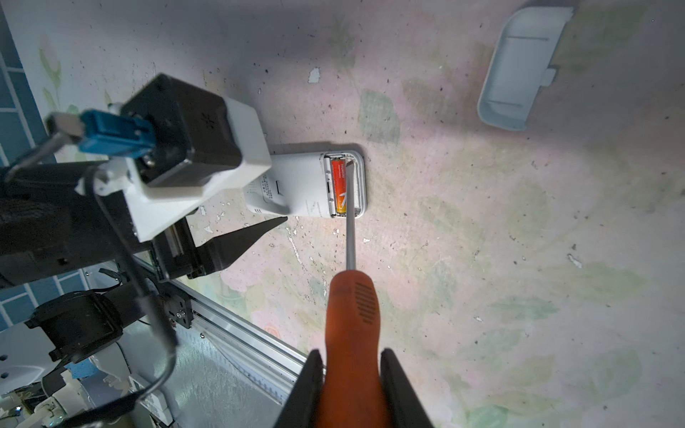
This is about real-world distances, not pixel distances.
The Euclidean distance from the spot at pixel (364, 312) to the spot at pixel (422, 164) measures 5.2 inches.
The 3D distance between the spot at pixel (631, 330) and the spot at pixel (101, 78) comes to 23.2 inches.
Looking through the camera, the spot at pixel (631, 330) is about 6.4 inches away.
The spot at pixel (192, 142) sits 3.6 inches from the camera.
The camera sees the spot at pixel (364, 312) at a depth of 3.4 inches.
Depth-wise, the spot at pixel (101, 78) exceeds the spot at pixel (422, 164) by 5.2 inches.
